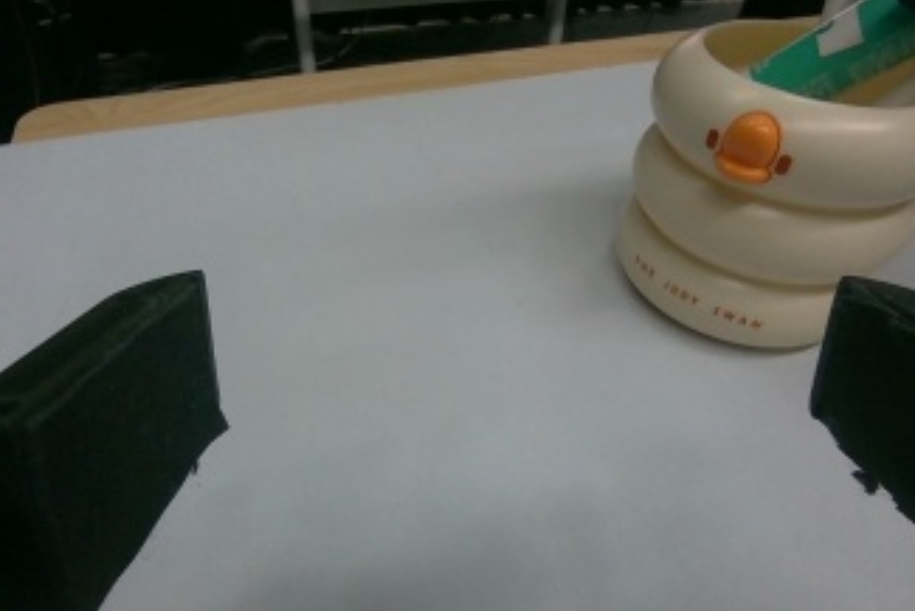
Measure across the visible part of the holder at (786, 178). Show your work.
Physical span: about 9.7 cm
Edge pixels: (642, 140), (914, 231)
Span in the image = sqrt((914 - 642)^2 + (231 - 140)^2) = 287 px
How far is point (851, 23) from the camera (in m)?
0.199
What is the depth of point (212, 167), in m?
0.326
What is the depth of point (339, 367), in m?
0.226
